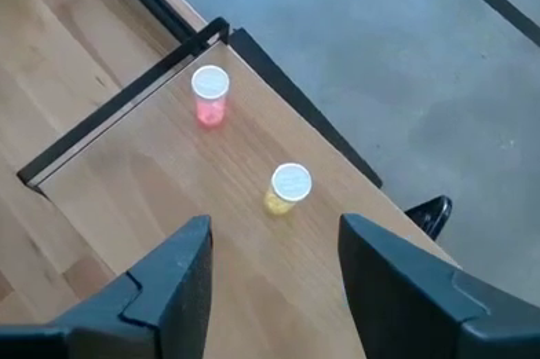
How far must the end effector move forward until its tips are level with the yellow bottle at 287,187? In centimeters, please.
17.7cm

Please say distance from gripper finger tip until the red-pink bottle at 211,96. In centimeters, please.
21.6cm

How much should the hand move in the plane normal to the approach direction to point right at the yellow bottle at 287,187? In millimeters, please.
20mm right / 69mm down

